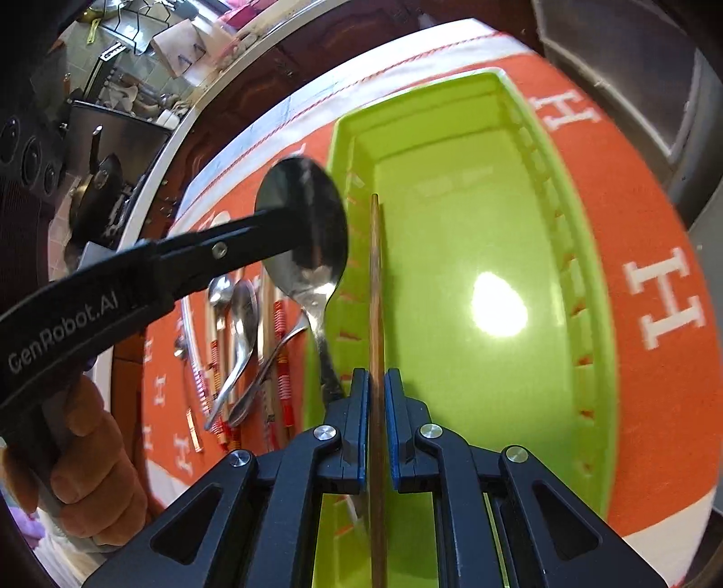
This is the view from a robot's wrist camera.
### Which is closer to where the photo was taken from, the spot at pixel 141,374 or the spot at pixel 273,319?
Should be the spot at pixel 273,319.

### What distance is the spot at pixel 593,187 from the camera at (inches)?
Close to 3.9 inches.

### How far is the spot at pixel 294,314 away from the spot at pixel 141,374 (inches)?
Approximately 21.7 inches.

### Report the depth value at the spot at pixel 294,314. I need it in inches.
Maybe 7.0 inches.

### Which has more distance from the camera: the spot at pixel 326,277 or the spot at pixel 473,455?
That's the spot at pixel 326,277.

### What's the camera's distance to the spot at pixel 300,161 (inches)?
It's about 3.9 inches away.

